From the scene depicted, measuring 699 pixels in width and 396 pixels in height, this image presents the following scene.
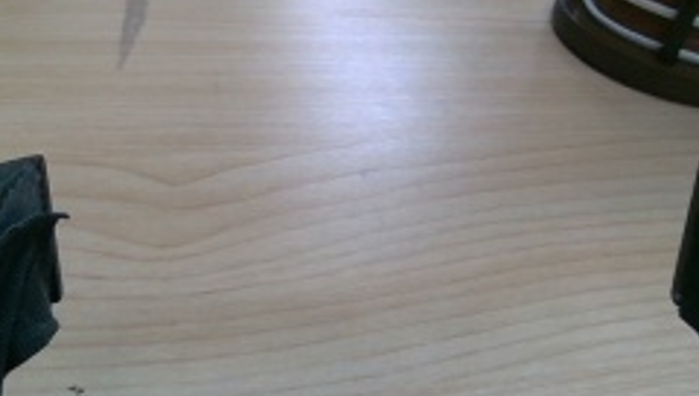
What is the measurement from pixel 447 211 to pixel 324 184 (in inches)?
1.46

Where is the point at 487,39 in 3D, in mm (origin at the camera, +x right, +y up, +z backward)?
(58, 68, -272)

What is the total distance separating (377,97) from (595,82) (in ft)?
0.295

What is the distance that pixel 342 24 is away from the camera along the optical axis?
10.65 inches

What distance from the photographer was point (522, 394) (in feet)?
0.483

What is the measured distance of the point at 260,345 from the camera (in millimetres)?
149

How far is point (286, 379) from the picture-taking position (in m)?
0.143

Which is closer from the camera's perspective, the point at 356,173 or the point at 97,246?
the point at 97,246

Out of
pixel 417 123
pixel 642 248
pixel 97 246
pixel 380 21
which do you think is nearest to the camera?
pixel 97 246

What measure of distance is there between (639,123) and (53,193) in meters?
0.200

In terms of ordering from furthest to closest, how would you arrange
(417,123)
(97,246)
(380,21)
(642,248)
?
1. (380,21)
2. (417,123)
3. (642,248)
4. (97,246)

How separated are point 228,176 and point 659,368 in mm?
124

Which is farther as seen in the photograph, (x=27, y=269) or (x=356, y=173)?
(x=356, y=173)

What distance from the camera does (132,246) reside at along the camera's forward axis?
0.167 metres

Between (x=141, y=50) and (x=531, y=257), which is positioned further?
(x=141, y=50)

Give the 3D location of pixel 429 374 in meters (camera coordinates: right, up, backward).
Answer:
(0.018, -0.040, -0.149)

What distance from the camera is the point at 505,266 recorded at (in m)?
0.176

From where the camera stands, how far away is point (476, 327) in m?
0.160

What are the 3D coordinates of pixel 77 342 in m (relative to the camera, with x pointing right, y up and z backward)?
(-0.063, -0.033, -0.143)

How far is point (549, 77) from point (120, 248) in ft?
0.576

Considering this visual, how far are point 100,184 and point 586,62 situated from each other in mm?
195

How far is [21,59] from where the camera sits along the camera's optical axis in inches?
8.93

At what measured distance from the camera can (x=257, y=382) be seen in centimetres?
14.2
